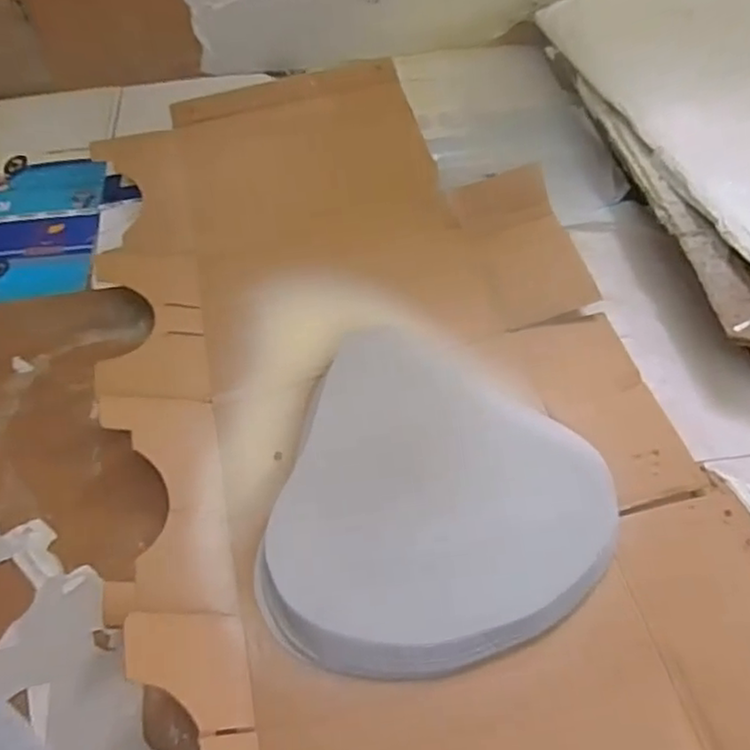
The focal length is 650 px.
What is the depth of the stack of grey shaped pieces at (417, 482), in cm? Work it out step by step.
Endpoints: (309, 415), (601, 578)
Physical size ≈ 33.1 cm
Size in pixels = √((601 − 309)² + (578 − 415)²) = 334 px
Distance from the camera = focal length × physical size ÷ size in pixels = 650 × 33.1 ÷ 334 = 64.4 cm
